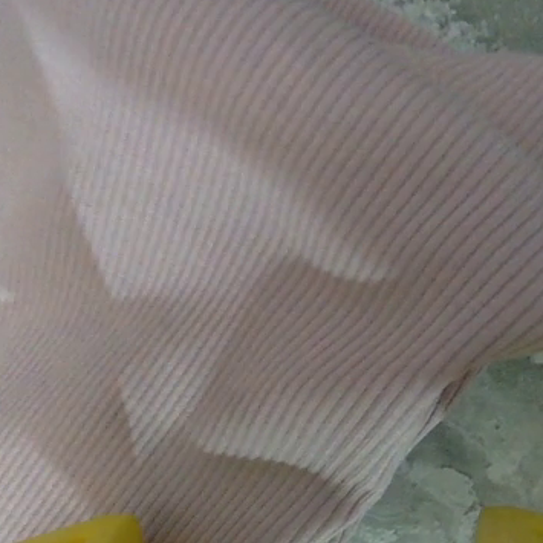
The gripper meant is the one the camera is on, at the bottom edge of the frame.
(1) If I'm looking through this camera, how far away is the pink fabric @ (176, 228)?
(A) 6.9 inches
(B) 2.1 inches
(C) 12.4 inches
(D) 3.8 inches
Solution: (D) 3.8 inches
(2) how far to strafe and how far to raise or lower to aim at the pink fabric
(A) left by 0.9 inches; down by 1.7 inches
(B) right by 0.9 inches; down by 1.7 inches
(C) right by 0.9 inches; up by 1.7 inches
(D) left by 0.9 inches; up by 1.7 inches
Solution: (D) left by 0.9 inches; up by 1.7 inches
